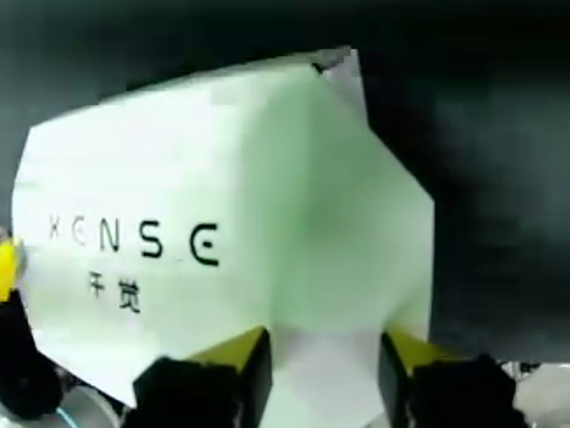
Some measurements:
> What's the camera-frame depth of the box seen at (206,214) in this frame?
roughly 118 millimeters
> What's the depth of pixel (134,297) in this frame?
roughly 146 millimeters
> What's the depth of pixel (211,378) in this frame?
roughly 79 millimeters
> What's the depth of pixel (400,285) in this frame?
roughly 108 millimeters
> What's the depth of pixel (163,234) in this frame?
roughly 128 millimeters
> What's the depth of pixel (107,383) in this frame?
roughly 156 millimeters
